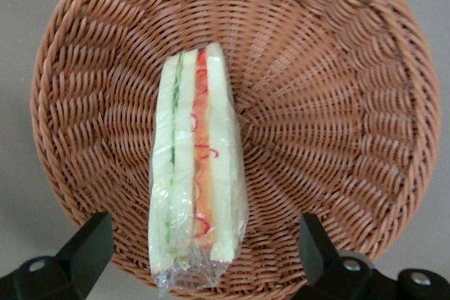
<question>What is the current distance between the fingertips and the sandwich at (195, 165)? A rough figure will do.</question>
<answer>~4 cm.</answer>
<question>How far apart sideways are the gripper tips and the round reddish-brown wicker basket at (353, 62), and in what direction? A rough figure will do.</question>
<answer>Right by 11 cm.</answer>
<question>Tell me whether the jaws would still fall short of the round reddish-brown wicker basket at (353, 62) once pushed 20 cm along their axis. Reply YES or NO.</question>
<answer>NO.</answer>
